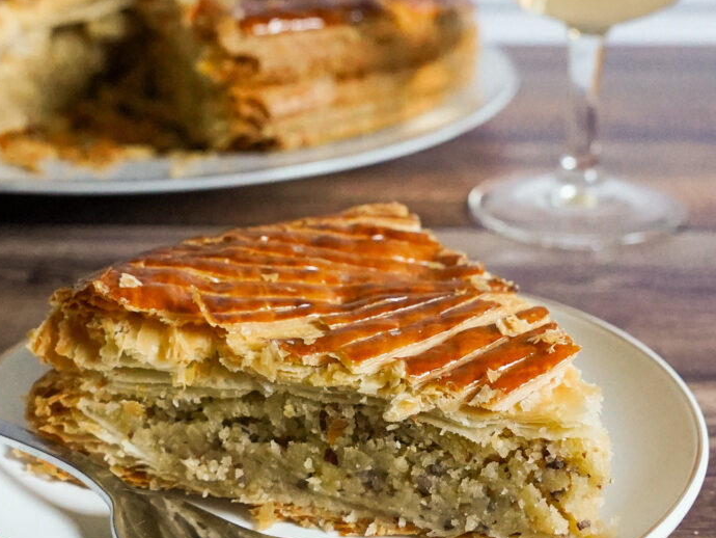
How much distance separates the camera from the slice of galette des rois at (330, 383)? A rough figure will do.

The slice of galette des rois at (330, 383) sits about 36 centimeters away.

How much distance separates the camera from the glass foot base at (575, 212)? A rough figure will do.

The glass foot base at (575, 212) sits about 52 centimeters away.

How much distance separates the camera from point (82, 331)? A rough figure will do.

Point (82, 331) sits about 38 centimeters away.

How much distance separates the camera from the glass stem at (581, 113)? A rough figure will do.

The glass stem at (581, 113) sits about 54 centimeters away.

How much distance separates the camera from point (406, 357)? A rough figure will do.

Point (406, 357) sits about 36 centimeters away.

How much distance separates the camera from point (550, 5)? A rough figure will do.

Point (550, 5) sits about 53 centimeters away.

